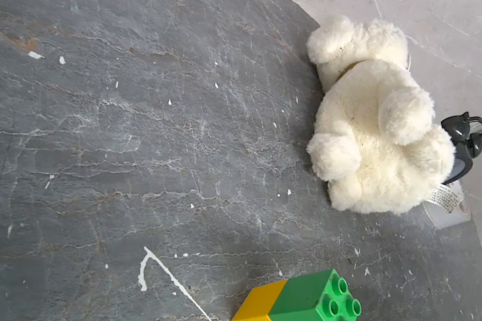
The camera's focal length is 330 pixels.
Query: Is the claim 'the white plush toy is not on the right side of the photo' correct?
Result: no
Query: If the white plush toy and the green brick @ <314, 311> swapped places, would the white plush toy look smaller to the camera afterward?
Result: no
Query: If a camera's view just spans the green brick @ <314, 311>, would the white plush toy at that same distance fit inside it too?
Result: no
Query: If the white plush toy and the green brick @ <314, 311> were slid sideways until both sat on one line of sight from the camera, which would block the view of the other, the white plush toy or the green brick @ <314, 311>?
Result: the green brick
